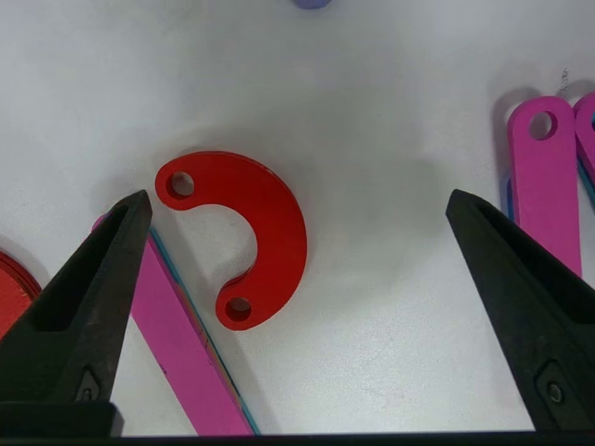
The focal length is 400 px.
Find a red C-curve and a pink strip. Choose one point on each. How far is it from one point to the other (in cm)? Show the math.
Red C-curve: pixel (235, 183), depth: about 14.2 cm
Pink strip: pixel (544, 157), depth: about 13.0 cm
Offset in the image plane: about 10.3 cm
Depth offset = 14.2 - 13.0 = 1.2 cm
Total distance = sqrt(offset in the image plane^2 + depth offset^2) = sqrt(10.3^2 + 1.2^2) = 10.4 cm
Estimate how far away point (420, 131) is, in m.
0.141
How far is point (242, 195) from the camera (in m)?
0.143
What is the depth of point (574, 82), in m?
0.136
